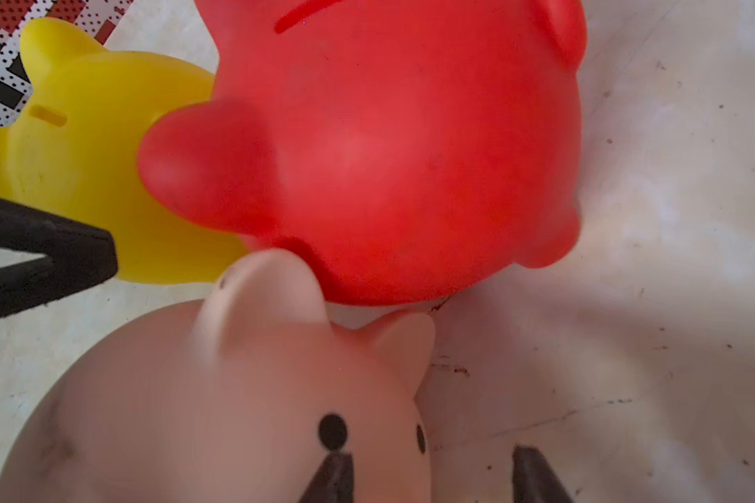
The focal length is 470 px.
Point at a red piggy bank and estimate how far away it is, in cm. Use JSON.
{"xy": [377, 148], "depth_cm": 10.6}
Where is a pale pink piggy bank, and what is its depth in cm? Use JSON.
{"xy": [169, 449], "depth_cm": 9.1}
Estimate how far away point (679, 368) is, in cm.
14.0
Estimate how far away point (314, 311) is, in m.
0.12
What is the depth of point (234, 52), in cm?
12.2
